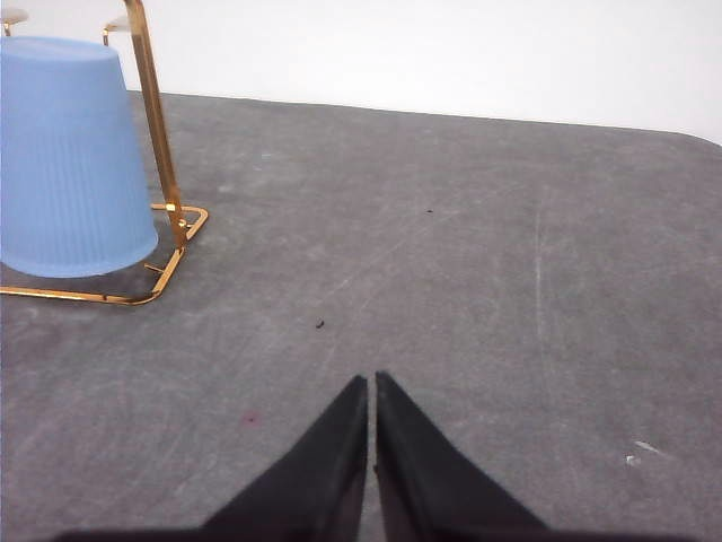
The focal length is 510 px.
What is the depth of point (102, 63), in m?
0.24
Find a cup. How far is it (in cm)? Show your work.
Pixel: (71, 158)
Endpoints: (78, 41), (78, 277)
Size in pixels = 277 - 41 = 236 px
Actual size ~ 12.0 cm
Depth = focal length * actual size / size in pixels = 510 * 12.0 / 236 = 25.9 cm
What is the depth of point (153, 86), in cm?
28.4
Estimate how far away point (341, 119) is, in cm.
64.7
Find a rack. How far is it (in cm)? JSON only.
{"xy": [159, 136], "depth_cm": 30.4}
